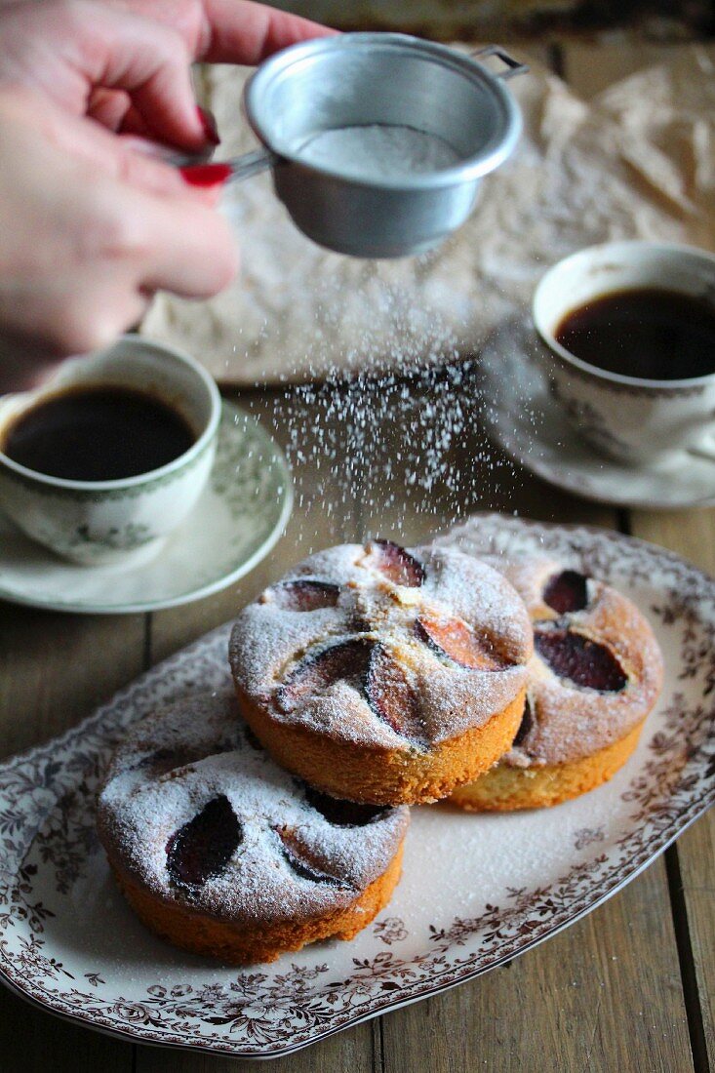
- the metal sieve seen at (377, 102) - width: 80 mm.
- length estimate for the small round cake seen at (237, 839): 86 mm.
- distance from the metal sieve seen at (377, 102) to the sieve rim seen at (399, 45): 18 mm.
- the dark purple plum piece seen at (393, 695) distance from the small round cake seen at (237, 839): 60 mm.
- max dimension of the sieve rim seen at (399, 45): 74 mm.
